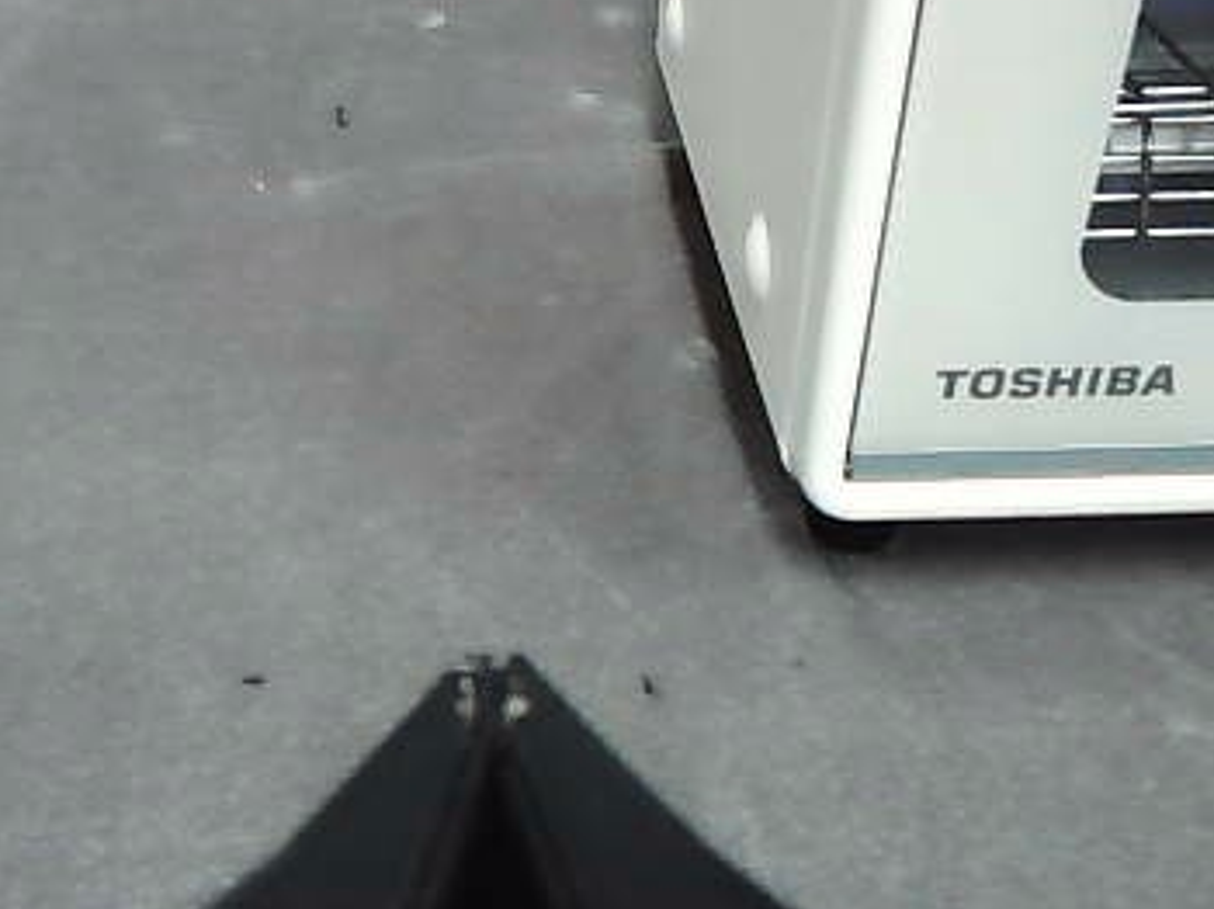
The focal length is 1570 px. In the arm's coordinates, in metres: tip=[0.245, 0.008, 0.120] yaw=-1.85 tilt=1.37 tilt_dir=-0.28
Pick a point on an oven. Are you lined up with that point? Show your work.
Oven: pixel (1115, 39)
Where the gripper would land, going straight down: below the picture
Error right in the picture ≈ 0.091 m
Error up in the picture ≈ 0.134 m
Picture right, in the arm's axes = (cos(yaw), sin(yaw)) = (cos(-1.85), sin(-1.85)) = (-0.276, -0.961)
Picture up, in the arm's axes = (-sin(yaw), cos(yaw)) = (0.961, -0.276)
Move = error right * picture right + error up * picture up = 0.091 * (-0.276, -0.961) + 0.134 * (0.961, -0.276) = (0.104, -0.124) m
Target = tip + move = (0.245, 0.008) + (0.104, -0.124) = (0.349, -0.116) m
Distance to move = sqrt(0.104^2 + (-0.124)^2) = 0.162 m
Lined up (within 0.02 m)? 0.162 >= 0.02, so no
